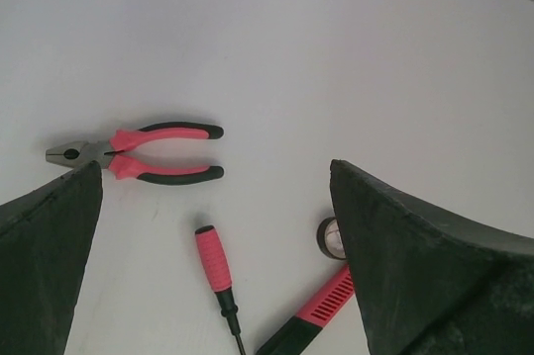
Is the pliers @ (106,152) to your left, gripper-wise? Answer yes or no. yes
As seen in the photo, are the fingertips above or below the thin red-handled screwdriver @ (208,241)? above
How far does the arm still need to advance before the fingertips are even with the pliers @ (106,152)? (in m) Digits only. 0.119
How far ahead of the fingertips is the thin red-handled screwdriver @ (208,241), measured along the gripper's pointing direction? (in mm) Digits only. 57
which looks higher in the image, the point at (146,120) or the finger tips the point at (146,120)
